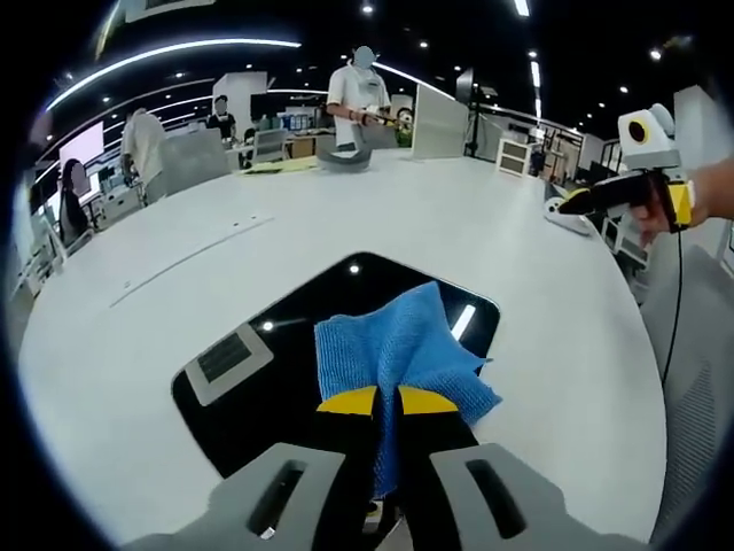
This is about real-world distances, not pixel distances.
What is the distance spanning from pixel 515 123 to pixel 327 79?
507.8cm

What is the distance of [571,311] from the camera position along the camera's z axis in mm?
201

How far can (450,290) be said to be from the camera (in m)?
0.21

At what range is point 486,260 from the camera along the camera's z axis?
10.75 inches

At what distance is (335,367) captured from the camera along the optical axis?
11.8 centimetres

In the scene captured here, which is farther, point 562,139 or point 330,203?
point 562,139

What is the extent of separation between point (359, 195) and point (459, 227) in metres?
0.21

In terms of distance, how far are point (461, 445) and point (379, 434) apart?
0.04 m

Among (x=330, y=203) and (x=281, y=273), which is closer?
(x=281, y=273)

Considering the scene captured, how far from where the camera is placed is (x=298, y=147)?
12.972 ft

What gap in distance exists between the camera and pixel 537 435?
0.10 metres

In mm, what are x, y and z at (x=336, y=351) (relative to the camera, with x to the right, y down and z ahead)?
(-23, 37, 122)

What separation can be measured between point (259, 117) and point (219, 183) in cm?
368.6

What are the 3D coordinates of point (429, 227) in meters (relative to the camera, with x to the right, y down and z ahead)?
(0.071, -0.076, 0.337)

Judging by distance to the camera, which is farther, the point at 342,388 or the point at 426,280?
the point at 426,280

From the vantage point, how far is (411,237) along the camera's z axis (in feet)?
1.01

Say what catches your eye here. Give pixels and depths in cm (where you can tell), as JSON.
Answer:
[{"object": "blue cleaning cloth", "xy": [396, 350], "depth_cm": 12.5}, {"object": "white table", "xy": [539, 343], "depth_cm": 16.8}, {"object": "dark rectangular mirror", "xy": [298, 343]}]

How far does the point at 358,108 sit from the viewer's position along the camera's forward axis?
50.63 inches
